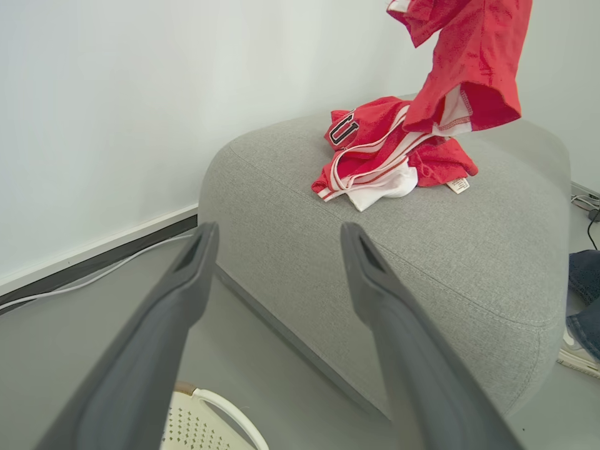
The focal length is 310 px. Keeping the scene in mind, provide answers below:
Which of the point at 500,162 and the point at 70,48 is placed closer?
the point at 70,48

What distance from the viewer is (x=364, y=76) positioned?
100.1cm

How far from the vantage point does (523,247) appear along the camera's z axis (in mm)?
383

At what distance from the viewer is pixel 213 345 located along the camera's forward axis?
20.29 inches

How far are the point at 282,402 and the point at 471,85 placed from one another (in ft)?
1.585

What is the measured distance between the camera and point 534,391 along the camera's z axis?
337 mm

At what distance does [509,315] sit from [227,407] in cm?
30.2

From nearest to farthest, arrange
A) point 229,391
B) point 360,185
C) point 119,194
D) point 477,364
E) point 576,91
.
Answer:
point 477,364 → point 360,185 → point 229,391 → point 119,194 → point 576,91

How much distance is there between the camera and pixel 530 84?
3.773 ft

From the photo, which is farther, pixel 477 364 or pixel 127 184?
pixel 127 184

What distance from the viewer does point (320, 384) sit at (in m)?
0.512

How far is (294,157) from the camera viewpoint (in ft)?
1.488

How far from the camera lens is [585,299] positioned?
0.825m

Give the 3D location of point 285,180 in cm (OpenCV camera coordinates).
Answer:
(-2.0, -6.2, 42.6)

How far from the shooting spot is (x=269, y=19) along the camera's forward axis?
57.5 cm

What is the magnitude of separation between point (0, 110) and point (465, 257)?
580 millimetres

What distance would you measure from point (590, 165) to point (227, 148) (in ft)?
4.598

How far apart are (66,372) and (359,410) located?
452 millimetres

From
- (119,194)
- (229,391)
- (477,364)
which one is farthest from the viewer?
(119,194)

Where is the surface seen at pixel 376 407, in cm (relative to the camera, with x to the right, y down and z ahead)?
(10.4, 25.0, 42.9)

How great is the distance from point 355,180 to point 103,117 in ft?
1.280

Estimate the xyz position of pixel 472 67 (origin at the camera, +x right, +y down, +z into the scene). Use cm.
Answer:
(14.8, -13.6, 26.8)

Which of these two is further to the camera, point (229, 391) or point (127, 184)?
point (127, 184)
